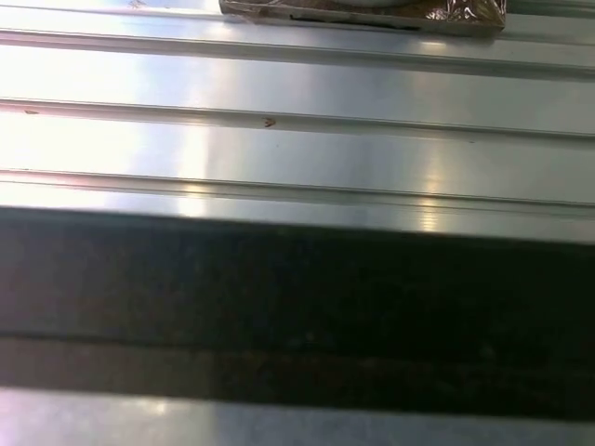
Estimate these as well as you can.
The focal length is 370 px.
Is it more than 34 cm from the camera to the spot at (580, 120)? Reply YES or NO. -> NO.
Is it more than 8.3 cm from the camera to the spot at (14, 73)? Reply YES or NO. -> YES.
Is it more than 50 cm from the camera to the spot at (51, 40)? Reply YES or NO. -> NO.
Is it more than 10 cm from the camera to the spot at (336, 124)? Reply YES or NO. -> YES.
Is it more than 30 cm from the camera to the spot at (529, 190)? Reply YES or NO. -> NO.
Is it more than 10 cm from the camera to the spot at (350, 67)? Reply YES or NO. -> YES.
